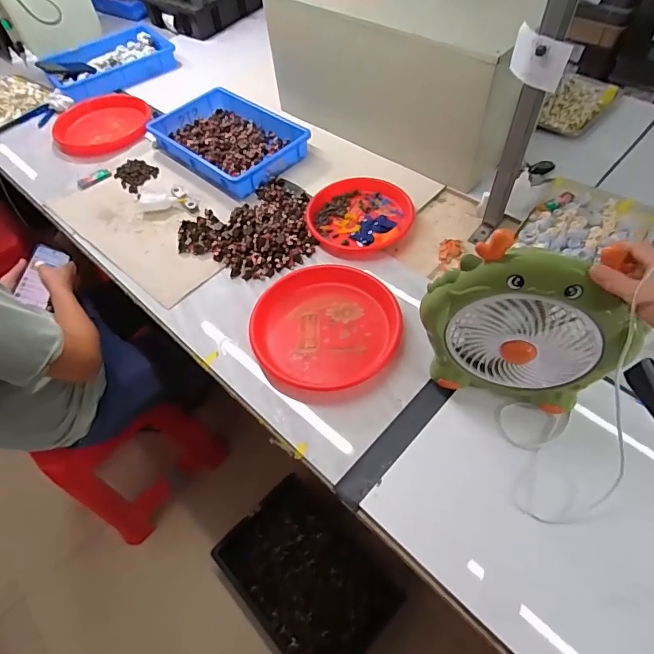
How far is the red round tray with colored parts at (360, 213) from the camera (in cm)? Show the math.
Edges: (305, 218), (415, 218)
True size ≈ 21.4 cm
Size in pixels = 415 - 305 = 110 px
Focal length ≈ 430 px
Distance = focal length * true size / size in pixels = 430 * 21.4 / 110 = 83.7 cm
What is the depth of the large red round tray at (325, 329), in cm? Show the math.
Edges: (248, 329), (403, 329)
True size ≈ 25.5 cm
Size in pixels = 403 - 248 = 155 px
Distance = focal length * true size / size in pixels = 430 * 25.5 / 155 = 70.7 cm
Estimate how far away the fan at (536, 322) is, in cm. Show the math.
Edges: (419, 317), (629, 317)
True size ≈ 26.6 cm
Size in pixels = 629 - 419 = 210 px
Distance = focal length * true size / size in pixels = 430 * 26.6 / 210 = 54.5 cm
